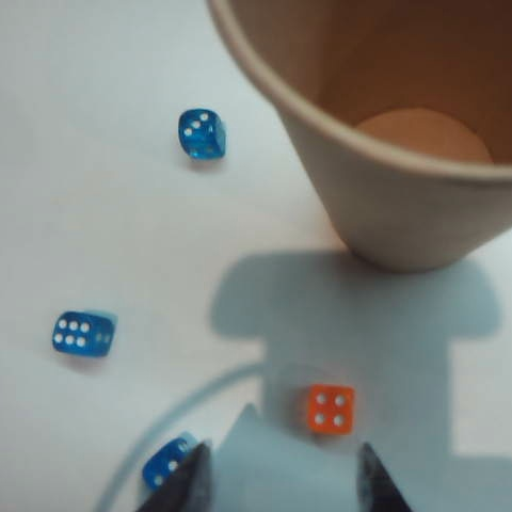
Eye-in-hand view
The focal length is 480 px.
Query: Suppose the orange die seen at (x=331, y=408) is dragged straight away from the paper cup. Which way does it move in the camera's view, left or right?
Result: Left.
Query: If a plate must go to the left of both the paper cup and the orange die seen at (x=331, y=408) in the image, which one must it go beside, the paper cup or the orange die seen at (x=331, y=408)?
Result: The orange die.
